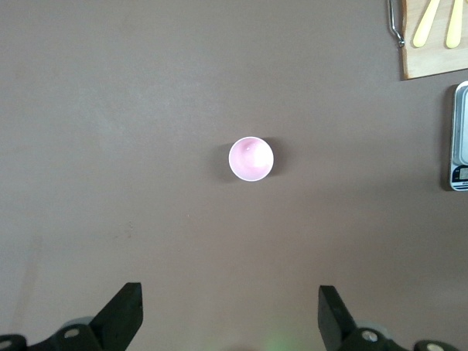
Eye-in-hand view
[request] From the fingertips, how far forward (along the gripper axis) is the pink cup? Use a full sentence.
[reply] The fingertips would come level with the pink cup after a forward move of 422 mm.
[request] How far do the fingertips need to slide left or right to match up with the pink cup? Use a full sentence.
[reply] In the left-right direction, the pink cup is displaced from the claw by 10 mm to the right.
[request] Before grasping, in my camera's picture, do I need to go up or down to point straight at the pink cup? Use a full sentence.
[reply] As shown by the wrist cam, the gripper reaches the pink cup in aim by moving up.
